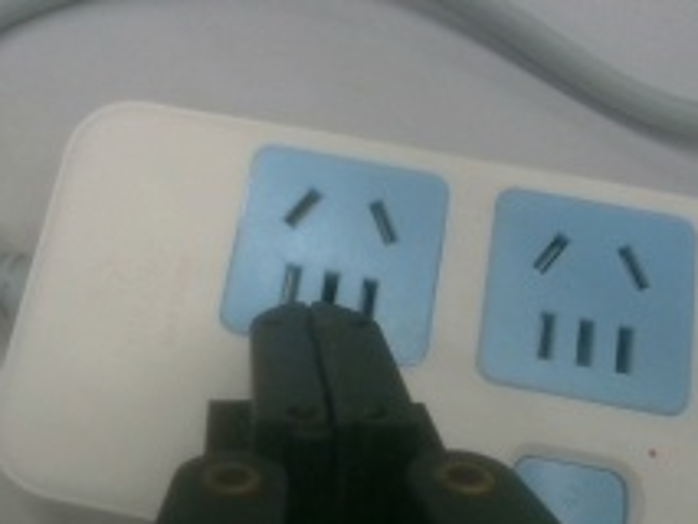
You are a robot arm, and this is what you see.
Query: So how far away from us is the spot at [660, 4] in this picture? Round it.
Result: 18 cm.
Query: Which of the two, the spot at [231, 492] or the spot at [181, 286], is further from the camera?
Result: The spot at [181, 286].
Query: Any idea how far the spot at [660, 4] is from the spot at [231, 492]? Round it.
Result: 16 cm.
Query: Of the spot at [391, 93] and the spot at [398, 214], which sits deeper in the scene?
Result: The spot at [391, 93].
Query: Where along the depth axis is the spot at [565, 371], counting from the camera? Round it.
Result: 12 cm.
Query: What's the distance to the spot at [509, 483] from the camera position? Round it.
Result: 7 cm.
Query: Length of the straight line joining the spot at [565, 371] and the spot at [391, 93]? Round it.
Result: 8 cm.
